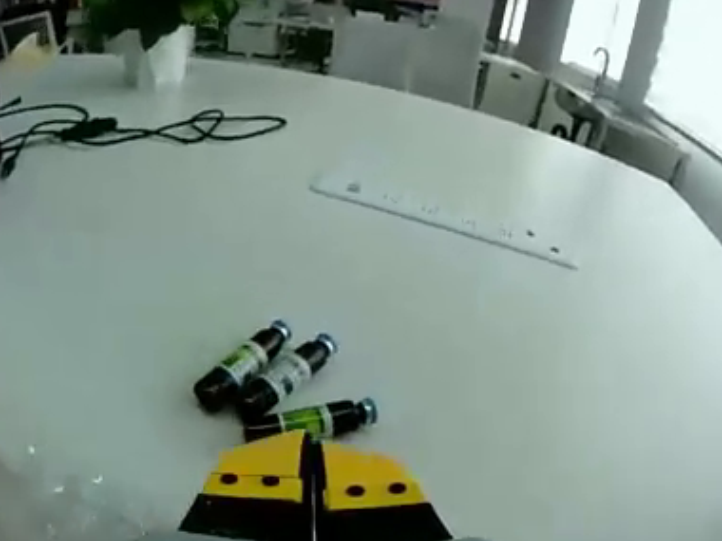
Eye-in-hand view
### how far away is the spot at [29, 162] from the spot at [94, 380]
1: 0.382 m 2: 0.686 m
1

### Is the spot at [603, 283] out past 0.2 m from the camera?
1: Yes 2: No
1

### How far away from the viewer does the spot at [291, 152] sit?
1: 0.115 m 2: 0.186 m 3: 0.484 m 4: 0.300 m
3

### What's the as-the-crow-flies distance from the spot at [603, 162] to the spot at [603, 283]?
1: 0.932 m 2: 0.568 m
2

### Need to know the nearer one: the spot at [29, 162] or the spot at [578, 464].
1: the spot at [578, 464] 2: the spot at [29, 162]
1

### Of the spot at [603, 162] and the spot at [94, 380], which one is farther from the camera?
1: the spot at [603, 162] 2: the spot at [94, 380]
1

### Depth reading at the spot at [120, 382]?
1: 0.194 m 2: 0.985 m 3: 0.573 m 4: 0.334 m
1

